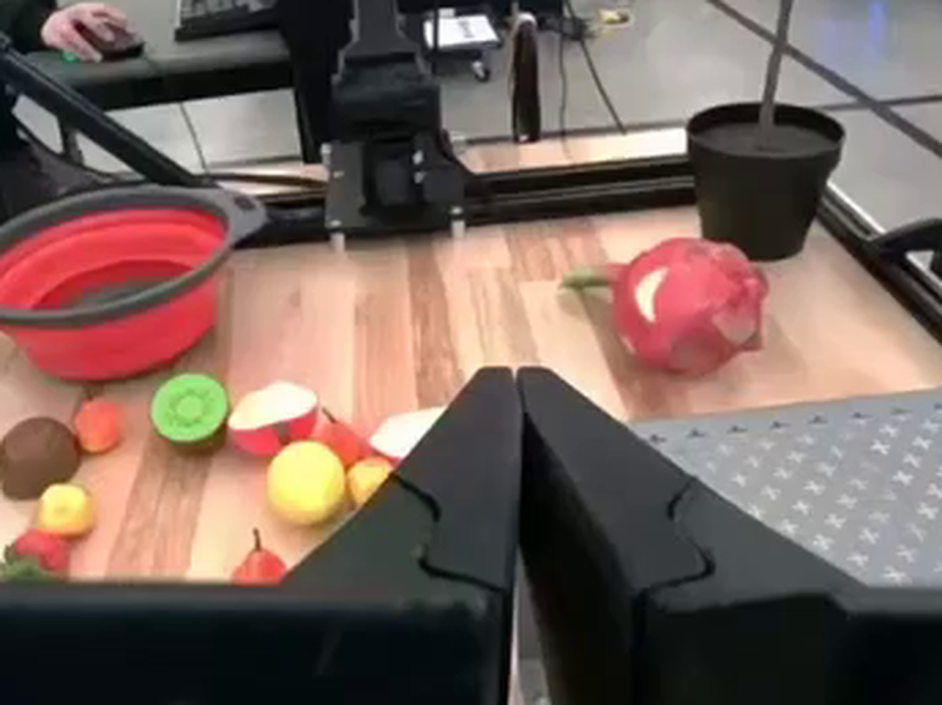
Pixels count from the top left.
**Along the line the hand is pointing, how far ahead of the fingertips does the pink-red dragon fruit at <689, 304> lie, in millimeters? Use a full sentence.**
Along the tool axis, the pink-red dragon fruit at <689, 304> sits beyond the tool tip by 394 mm.

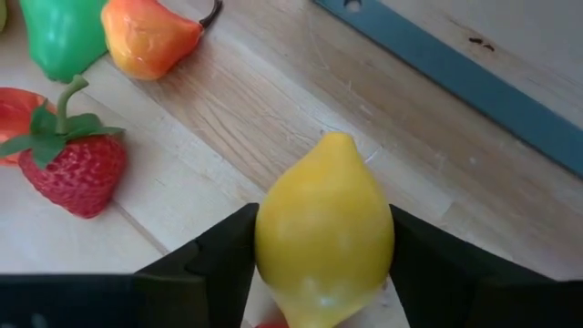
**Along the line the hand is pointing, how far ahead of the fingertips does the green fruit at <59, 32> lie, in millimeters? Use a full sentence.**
Along the tool axis, the green fruit at <59, 32> sits beyond the tool tip by 38 mm.

